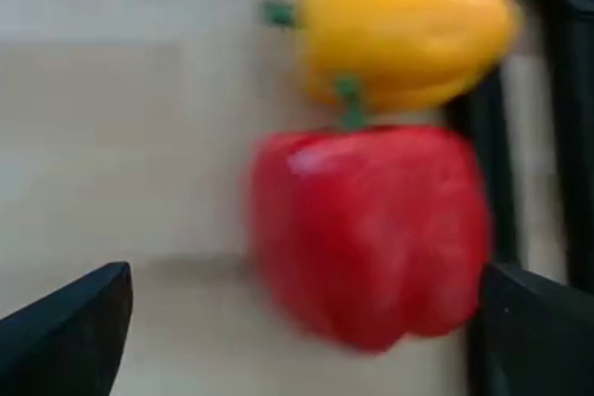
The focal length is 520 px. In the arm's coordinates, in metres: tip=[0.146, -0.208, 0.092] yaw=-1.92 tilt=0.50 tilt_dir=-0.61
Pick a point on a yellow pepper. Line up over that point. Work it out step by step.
Yellow pepper: at (401, 8)
Going straight down, the gripper lands at: (268, 283)
Offset right in the picture ≈ 0.037 m
Offset up in the picture ≈ 0.089 m
Picture right, in the arm's axes = (cos(yaw), sin(yaw)) = (cos(-1.92), sin(-1.92)) = (-0.342, -0.940)
Picture up, in the arm's axes = (-sin(yaw), cos(yaw)) = (0.940, -0.342)
Move = offset right × picture right + offset up × picture up = 0.037 × (-0.342, -0.940) + 0.089 × (0.940, -0.342) = (0.071, -0.065) m
New position = tip + move = (0.146, -0.208) + (0.071, -0.065) = (0.217, -0.273) m
Distance to move = √(0.071² + (-0.065)²) = 0.096 m
Lined up already (within 0.02 m)? 0.096 ≥ 0.02, so no
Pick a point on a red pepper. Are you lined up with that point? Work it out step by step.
Red pepper: at (368, 230)
Going straight down, the gripper lands at: (268, 283)
Offset right in the picture ≈ 0.025 m
Offset up in the picture ≈ 0.017 m
Picture right, in the arm's axes = (cos(yaw), sin(yaw)) = (cos(-1.92), sin(-1.92)) = (-0.342, -0.940)
Picture up, in the arm's axes = (-sin(yaw), cos(yaw)) = (0.940, -0.342)
Move = offset right × picture right + offset up × picture up = 0.025 × (-0.342, -0.940) + 0.017 × (0.940, -0.342) = (0.007, -0.029) m
New position = tip + move = (0.146, -0.208) + (0.007, -0.029) = (0.153, -0.237) m
Distance to move = √(0.007² + (-0.029)²) = 0.030 m
Lined up (within 0.02 m)? 0.030 ≥ 0.02, so no
